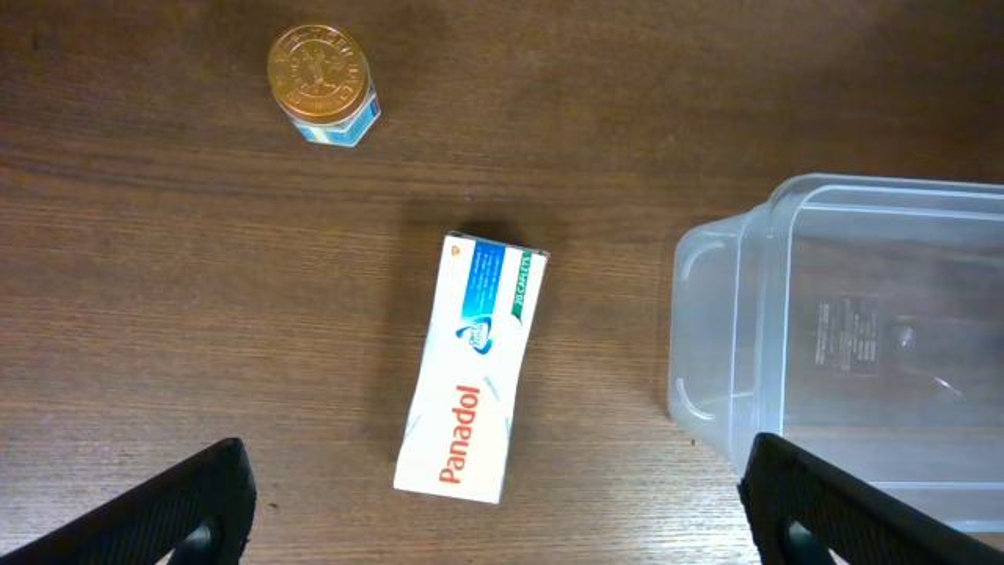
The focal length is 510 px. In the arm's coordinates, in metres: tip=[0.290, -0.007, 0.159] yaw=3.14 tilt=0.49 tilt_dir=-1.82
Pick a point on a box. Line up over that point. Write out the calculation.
Box: at (476, 366)
Spot straight below the gripper: (462, 362)
Offset right in the picture ≈ 0.006 m
Offset up in the picture ≈ -0.002 m
Picture right, in the arm's axes = (cos(yaw), sin(yaw)) = (cos(3.14), sin(3.14)) = (-1.000, 0.002)
Picture up, in the arm's axes = (-sin(yaw), cos(yaw)) = (-0.002, -1.000)
Move = offset right × picture right + offset up × picture up = 0.006 × (-1.000, 0.002) + (-0.002) × (-0.002, -1.000) = (-0.006, 0.002) m
Target = tip + move = (0.290, -0.007) + (-0.006, 0.002) = (0.284, -0.005) m
Length of the move = √((-0.006)² + 0.002²) = 0.006 m
Lined up to begin with (within 0.02 m)? 0.006 < 0.02, so yes
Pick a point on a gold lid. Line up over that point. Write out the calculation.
Gold lid: at (322, 82)
Spot straight below the gripper: (462, 362)
Offset right in the picture ≈ -0.060 m
Offset up in the picture ≈ 0.117 m
Picture right, in the arm's axes = (cos(yaw), sin(yaw)) = (cos(3.14), sin(3.14)) = (-1.000, 0.002)
Picture up, in the arm's axes = (-sin(yaw), cos(yaw)) = (-0.002, -1.000)
Move = offset right × picture right + offset up × picture up = -0.060 × (-1.000, 0.002) + 0.117 × (-0.002, -1.000) = (0.060, -0.117) m
Target = tip + move = (0.290, -0.007) + (0.060, -0.117) = (0.350, -0.124) m
Length of the move = √(0.060² + (-0.117)²) = 0.131 m
Lined up to begin with (within 0.02 m)? 0.131 ≥ 0.02, so no
